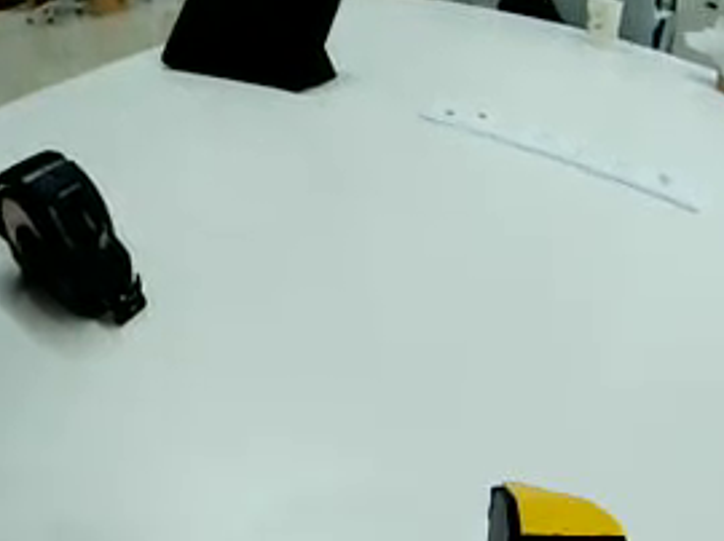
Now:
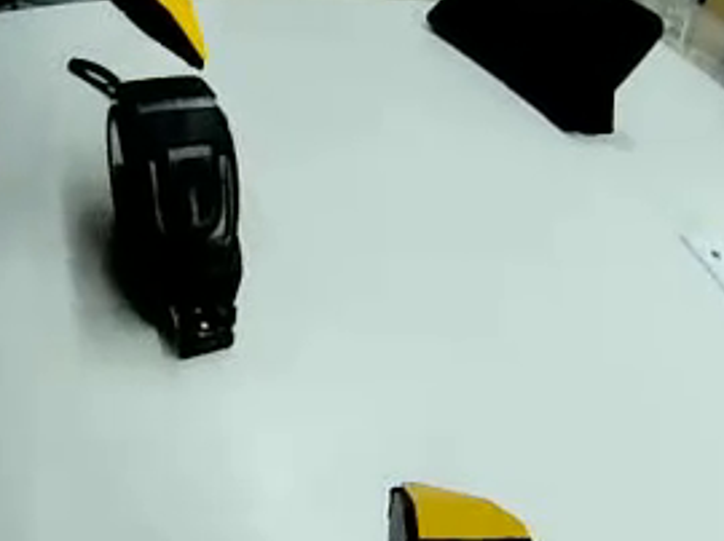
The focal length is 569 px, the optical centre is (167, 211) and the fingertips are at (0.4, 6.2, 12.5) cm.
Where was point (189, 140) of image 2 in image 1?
[66, 183]
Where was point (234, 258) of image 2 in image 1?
[122, 247]
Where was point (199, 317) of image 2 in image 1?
[118, 293]
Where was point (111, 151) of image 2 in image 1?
[5, 222]
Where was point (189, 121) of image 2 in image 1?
[60, 174]
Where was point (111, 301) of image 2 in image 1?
[48, 317]
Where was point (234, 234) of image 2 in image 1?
[113, 235]
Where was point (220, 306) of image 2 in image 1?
[128, 278]
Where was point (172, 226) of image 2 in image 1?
[79, 242]
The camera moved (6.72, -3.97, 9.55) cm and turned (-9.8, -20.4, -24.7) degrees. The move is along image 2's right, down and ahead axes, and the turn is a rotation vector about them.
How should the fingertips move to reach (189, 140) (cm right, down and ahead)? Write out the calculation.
In image 1: (66, 183)
Lens distortion: small
Corrected for the turn = (66, 183) rotated by (9.8, 20.4, 24.7) degrees = (308, 88)
Disparity in x = 308 − 189 = 119 px
Pixels from centre = 308 − 167 = 141 px
Depth = (focal length × move right − pixels from centre × move ahead) ÷ disparity = (569 × 6.72 − 141 × 9.55) ÷ 119 = (3823.68 − 1346.55) ÷ 119 = 2477.13 ÷ 119 = 20.8 cm
Right of the camera = (x − centre x) × depth ÷ focal length = (189 − 167) × 20.8 ÷ 569 = 0.8 cm
Down from the camera = (y − centre y) × depth ÷ focal length = (140 − 211) × 20.8 ÷ 569 = -2.6 cm
Offset = (right, down, depth) − fingertips = (0.8, -2.6, 20.8) − (0.4, 6.2, 12.5) = (0.4, -8.8, 8.3) cm
Would the fingertips close on that exact spot? no
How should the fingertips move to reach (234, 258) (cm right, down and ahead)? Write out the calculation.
In image 1: (122, 247)
Lens distortion: small
Corrected for the turn = (122, 247) rotated by (9.8, 20.4, 24.7) degrees = (333, 173)
Disparity in x = 333 − 234 = 99 px
Pixels from centre = 333 − 167 = 166 px
Depth = (focal length × move right − pixels from centre × move ahead) ÷ disparity = (569 × 6.72 − 166 × 9.55) ÷ 99 = (3823.68 − 1585.3) ÷ 99 = 2238.38 ÷ 99 = 22.6 cm
Right of the camera = (x − centre x) × depth ÷ focal length = (234 − 167) × 22.6 ÷ 569 = 2.7 cm
Down from the camera = (y − centre y) × depth ÷ focal length = (258 − 211) × 22.6 ÷ 569 = 1.9 cm
Offset = (right, down, depth) − fingertips = (2.7, 1.9, 22.6) − (0.4, 6.2, 12.5) = (2.3, -4.3, 10.1) cm
Would the fingertips close on that exact spot? no
